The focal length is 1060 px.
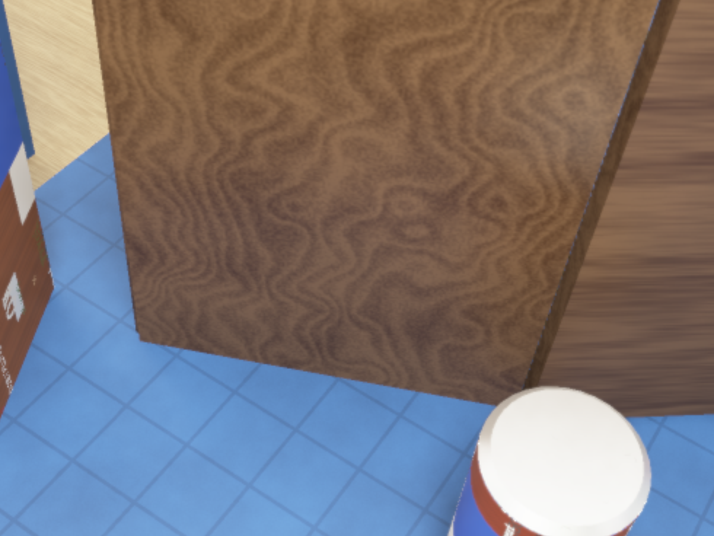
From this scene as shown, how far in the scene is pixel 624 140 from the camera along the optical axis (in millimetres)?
399

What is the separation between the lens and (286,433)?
534 millimetres

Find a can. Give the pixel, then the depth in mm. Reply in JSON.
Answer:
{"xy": [542, 506], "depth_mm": 382}

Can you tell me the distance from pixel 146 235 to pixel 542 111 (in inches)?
7.79

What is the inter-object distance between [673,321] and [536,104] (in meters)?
0.146

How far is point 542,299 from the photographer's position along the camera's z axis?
484 millimetres

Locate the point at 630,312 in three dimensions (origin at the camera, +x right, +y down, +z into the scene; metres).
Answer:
(0.124, 0.020, 0.480)

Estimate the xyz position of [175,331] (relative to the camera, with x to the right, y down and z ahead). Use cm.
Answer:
(-9.3, 3.3, 55.1)

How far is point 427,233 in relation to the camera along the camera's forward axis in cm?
46.4

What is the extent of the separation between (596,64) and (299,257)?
0.171 m

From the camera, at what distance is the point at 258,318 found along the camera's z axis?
53.1 centimetres

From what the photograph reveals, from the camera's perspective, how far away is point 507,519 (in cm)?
38.6

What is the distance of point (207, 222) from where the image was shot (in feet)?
1.583

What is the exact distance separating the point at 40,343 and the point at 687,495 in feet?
1.113

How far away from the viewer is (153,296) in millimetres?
532
